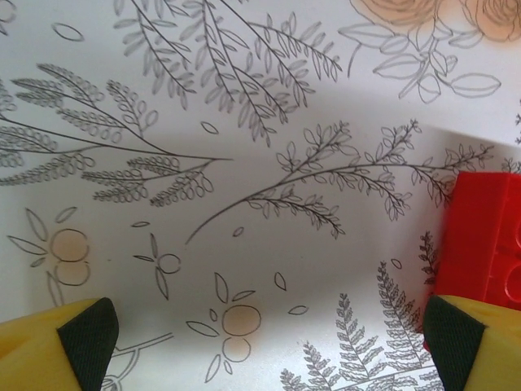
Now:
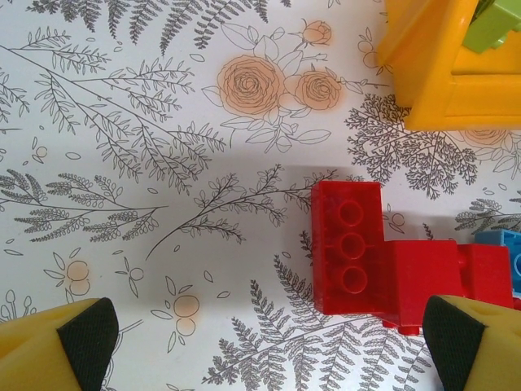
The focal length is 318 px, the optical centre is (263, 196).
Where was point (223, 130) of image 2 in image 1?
[341, 42]
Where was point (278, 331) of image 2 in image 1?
[362, 367]
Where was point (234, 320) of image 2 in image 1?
[306, 347]
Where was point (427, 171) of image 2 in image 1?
out of view
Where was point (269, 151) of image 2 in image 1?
[406, 97]
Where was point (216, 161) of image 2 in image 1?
[322, 96]
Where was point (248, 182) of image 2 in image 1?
[365, 143]
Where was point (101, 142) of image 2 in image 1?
[124, 18]
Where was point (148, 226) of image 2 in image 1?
[196, 189]
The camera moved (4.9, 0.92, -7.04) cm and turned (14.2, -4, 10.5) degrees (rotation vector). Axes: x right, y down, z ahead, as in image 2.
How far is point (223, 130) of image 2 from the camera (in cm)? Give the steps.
Same point in image 1: (341, 42)
Lens distortion: small
Corrected for the turn = (341, 42) rotated by (-14.2, 4, -10.5) degrees = (336, 116)
Shift in x = 336 - 223 = 113 px
Pixels from centre = 336 - 263 = 73 px
Depth = (focal length · move right - pixels from centre · move ahead) / shift = (318 · 4.9 - 73 · (-7.04)) / 113 = (1558.2 - (-513.92)) / 113 = 2072.12 / 113 = 18.3 cm
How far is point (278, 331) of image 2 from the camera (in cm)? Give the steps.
Same point in image 1: (362, 367)
Lens distortion: small
Corrected for the turn = (362, 367) rotated by (-14.2, 4, -10.5) degrees = (453, 465)
Shift in x = 453 - 278 = 175 px
Pixels from centre = 453 - 263 = 190 px
Depth = (focal length · move right - pixels from centre · move ahead) / shift = (318 · 4.9 - 190 · (-7.04)) / 175 = (1558.2 - (-1337.6)) / 175 = 2895.8 / 175 = 16.5 cm
